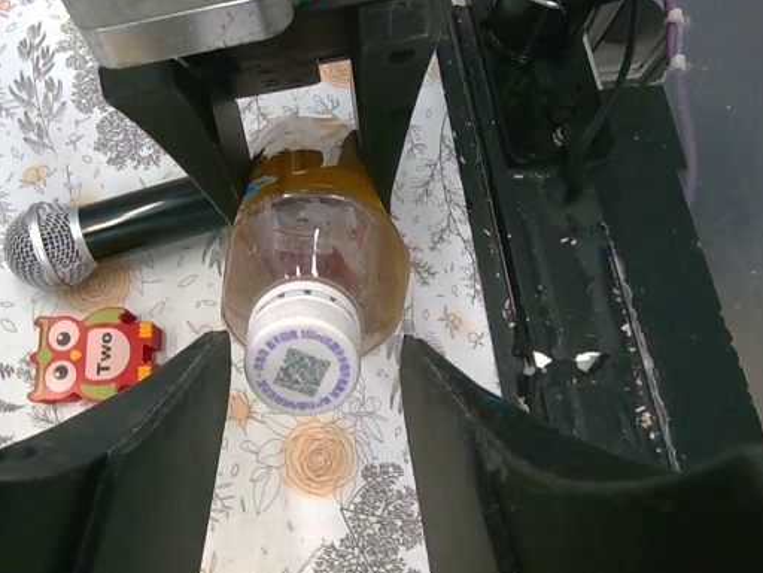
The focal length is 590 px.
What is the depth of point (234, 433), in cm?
33.1
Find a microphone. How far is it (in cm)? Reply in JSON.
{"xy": [55, 243], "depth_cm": 31.6}
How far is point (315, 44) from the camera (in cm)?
18.2
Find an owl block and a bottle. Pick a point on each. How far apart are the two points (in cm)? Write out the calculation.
Owl block: pixel (88, 358), depth: about 32.6 cm
Bottle: pixel (318, 258), depth: about 16.7 cm
Gap in the image plane: about 13.8 cm
Depth gap = 32.6 - 16.7 = 15.9 cm
Total distance = sqrt(gap in the image plane^2 + depth gap^2) = sqrt(13.8^2 + 15.9^2) = 21.1 cm
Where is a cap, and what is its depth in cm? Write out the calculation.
Location: (304, 333)
Edges: (303, 281), (303, 414)
Apparent span = 414 - 281 = 133 px
True span: about 3.4 cm
Depth = focal length * true span / apparent span = 590 * 3.4 / 133 = 15.1 cm
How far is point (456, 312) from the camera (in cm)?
35.0
